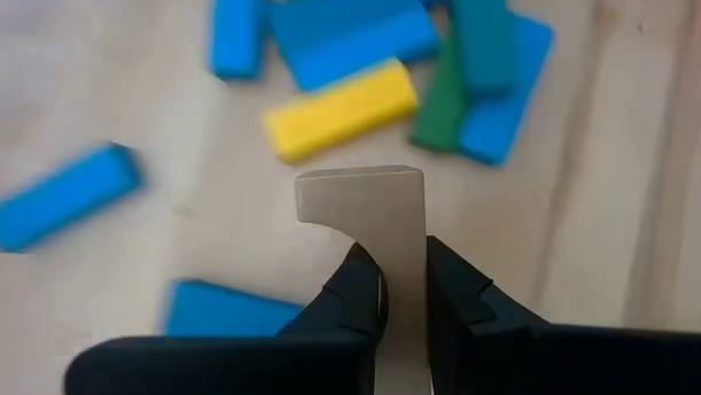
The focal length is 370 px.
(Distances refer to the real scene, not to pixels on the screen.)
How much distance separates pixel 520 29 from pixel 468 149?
6.7 cm

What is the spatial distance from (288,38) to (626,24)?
182 millimetres

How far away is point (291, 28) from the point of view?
0.617 feet

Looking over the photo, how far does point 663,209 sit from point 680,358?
0.205 metres

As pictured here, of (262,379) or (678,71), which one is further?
(678,71)

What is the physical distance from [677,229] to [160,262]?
26.9 centimetres

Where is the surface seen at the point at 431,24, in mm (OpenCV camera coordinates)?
(41, -87, 187)

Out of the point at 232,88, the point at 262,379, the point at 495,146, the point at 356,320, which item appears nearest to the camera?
the point at 262,379

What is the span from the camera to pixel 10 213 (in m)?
0.182

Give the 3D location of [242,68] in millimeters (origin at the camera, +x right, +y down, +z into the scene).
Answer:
(-54, -65, 187)

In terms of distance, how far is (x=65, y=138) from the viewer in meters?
0.200

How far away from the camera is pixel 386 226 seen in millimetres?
87

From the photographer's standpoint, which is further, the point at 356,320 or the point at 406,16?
the point at 406,16

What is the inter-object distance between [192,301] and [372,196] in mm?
130

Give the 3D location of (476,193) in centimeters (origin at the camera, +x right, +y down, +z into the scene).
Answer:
(6.6, -0.2, 19.3)

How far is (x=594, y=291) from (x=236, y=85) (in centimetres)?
21.6

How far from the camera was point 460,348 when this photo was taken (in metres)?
0.065

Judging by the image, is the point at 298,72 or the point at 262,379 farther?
the point at 298,72

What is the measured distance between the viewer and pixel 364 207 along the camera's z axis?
3.41 inches

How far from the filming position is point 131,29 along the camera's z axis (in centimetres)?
20.4

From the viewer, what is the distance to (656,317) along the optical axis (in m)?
0.186

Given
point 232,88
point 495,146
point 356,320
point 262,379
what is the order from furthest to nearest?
point 232,88 > point 495,146 > point 356,320 > point 262,379

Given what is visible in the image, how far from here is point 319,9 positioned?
189mm
